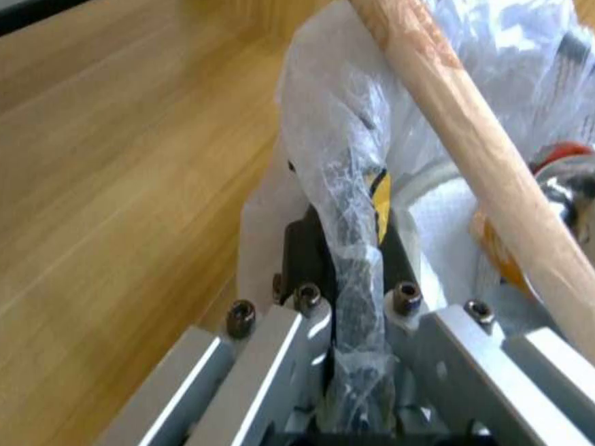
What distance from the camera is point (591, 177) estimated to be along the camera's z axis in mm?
165

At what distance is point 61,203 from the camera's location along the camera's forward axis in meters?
0.309

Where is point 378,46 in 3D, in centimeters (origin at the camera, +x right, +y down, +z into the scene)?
(3.0, -5.0, 12.4)

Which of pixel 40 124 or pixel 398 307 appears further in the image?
pixel 40 124

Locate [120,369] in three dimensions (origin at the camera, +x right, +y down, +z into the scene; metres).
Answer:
(-0.136, 0.084, 0.255)

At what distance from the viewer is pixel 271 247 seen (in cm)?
15.9

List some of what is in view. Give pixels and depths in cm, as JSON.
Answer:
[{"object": "stick", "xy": [482, 149], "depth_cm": 12.1}]

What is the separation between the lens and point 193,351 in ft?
0.268

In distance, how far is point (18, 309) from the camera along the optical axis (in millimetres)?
260

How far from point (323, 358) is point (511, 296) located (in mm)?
134

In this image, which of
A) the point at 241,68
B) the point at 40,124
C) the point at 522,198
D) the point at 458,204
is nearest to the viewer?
the point at 522,198

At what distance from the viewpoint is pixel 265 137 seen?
410 millimetres

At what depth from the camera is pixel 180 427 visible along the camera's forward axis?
0.072 meters

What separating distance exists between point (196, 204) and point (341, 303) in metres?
0.267

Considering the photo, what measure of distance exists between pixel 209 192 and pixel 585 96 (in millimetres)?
307

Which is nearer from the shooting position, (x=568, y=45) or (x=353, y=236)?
(x=353, y=236)

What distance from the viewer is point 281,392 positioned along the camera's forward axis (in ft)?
0.263

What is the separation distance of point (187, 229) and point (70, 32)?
0.280 meters
